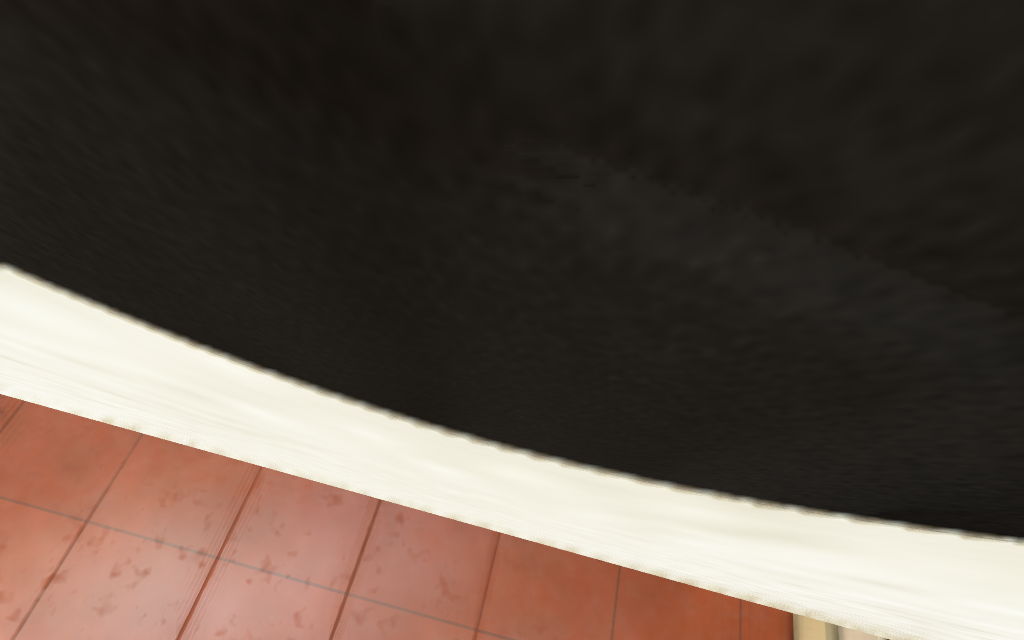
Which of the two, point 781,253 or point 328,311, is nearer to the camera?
point 781,253

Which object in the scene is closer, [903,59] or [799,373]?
[903,59]

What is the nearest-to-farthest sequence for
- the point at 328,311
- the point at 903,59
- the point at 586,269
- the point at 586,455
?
the point at 903,59, the point at 586,269, the point at 328,311, the point at 586,455

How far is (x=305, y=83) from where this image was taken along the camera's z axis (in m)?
0.104

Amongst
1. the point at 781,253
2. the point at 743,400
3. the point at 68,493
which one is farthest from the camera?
the point at 68,493

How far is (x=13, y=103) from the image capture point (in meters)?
0.140

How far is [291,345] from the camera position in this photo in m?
0.316

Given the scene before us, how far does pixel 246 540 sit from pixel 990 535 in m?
1.207

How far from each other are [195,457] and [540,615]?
89.6 centimetres

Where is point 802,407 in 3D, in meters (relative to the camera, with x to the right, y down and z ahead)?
(0.133, 0.040, 0.197)

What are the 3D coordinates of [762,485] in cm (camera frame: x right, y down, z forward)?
(19.9, 13.1, 34.1)

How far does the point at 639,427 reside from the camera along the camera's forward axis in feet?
0.935

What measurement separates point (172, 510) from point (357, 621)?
0.495 m

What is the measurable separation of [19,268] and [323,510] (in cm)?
86.2

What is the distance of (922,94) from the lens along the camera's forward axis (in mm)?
74

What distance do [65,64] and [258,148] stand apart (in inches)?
2.02

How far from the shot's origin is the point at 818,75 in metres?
0.076

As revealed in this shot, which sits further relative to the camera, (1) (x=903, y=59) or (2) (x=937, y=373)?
(2) (x=937, y=373)

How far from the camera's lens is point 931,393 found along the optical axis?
159 mm

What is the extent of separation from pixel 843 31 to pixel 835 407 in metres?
0.171

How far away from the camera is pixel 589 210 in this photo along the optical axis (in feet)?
0.390

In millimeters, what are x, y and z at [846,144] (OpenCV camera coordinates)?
(66, -35, 85)

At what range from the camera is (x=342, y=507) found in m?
1.024
